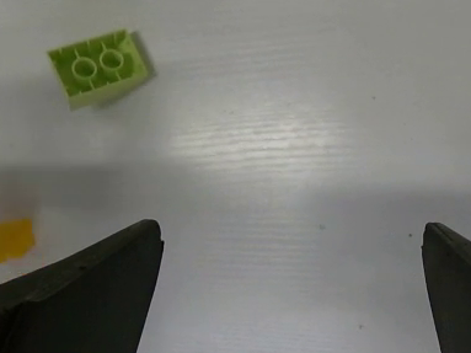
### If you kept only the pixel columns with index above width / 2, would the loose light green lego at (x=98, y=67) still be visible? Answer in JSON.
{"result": "no"}

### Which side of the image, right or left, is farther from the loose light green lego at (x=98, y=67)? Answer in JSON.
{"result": "right"}

